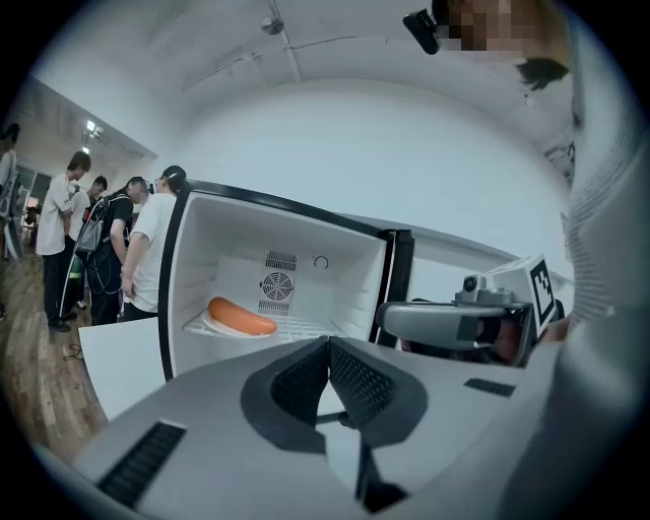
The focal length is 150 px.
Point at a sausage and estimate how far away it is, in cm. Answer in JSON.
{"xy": [221, 309], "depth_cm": 27.8}
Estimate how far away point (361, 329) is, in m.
0.321
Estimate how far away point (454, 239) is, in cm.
78.4
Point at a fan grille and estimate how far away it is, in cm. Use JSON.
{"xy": [276, 285], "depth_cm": 43.9}
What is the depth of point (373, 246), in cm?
32.5
